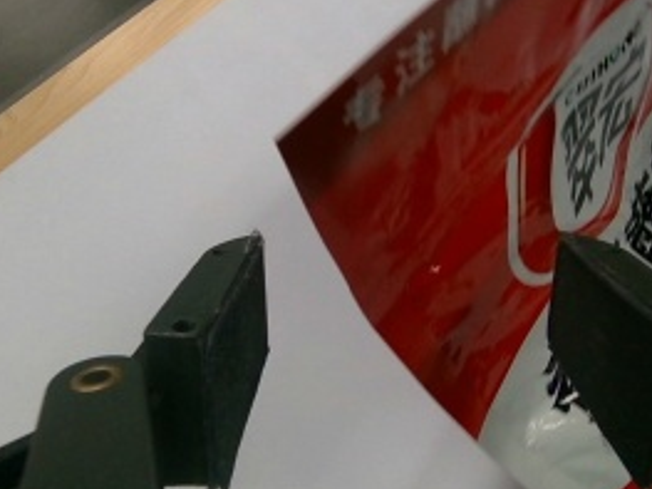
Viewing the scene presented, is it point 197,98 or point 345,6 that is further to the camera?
point 345,6

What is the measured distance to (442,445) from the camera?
0.211 m

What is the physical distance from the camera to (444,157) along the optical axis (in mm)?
105

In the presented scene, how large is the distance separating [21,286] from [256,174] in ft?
0.455

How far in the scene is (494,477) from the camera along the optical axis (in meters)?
0.201

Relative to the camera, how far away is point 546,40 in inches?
4.27

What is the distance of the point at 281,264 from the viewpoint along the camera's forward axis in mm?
272

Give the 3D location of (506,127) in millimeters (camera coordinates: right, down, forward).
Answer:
(39, -25, 112)

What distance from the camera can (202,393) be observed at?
6.9 cm

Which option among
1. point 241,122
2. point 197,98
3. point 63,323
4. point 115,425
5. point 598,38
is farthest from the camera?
point 197,98

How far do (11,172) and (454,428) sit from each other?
12.08 inches

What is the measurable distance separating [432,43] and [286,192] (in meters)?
0.211

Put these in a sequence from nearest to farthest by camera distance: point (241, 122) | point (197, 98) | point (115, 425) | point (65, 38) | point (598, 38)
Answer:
point (115, 425)
point (598, 38)
point (241, 122)
point (197, 98)
point (65, 38)

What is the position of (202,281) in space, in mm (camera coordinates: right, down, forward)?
(-19, 6, 84)

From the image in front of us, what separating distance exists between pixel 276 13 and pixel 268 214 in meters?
0.185

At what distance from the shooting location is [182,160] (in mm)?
327

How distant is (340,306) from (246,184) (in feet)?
0.318

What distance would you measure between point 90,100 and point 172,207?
0.160 metres

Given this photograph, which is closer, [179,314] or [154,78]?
[179,314]

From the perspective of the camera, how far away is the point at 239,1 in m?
0.412

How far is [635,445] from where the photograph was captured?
72 millimetres

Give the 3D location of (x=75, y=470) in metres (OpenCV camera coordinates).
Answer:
(-0.024, 0.022, 0.053)

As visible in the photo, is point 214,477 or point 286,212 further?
point 286,212
